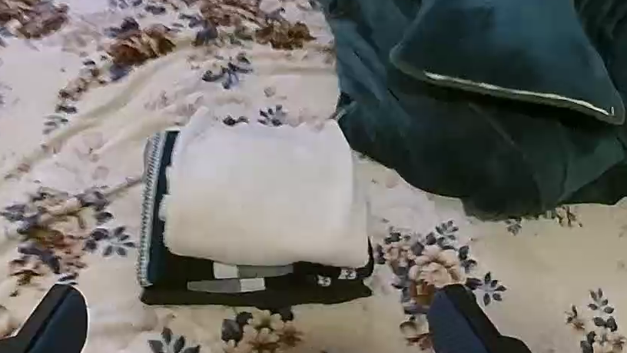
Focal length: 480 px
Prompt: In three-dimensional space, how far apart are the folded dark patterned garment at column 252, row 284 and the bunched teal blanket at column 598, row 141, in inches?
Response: 23.8 inches.

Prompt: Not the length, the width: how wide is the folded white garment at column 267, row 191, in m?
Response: 0.250 metres.

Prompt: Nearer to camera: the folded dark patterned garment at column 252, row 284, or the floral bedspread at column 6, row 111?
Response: The folded dark patterned garment.

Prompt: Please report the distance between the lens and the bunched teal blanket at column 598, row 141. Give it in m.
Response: 0.640 metres.

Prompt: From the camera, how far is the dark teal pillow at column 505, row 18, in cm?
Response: 66.7 centimetres.

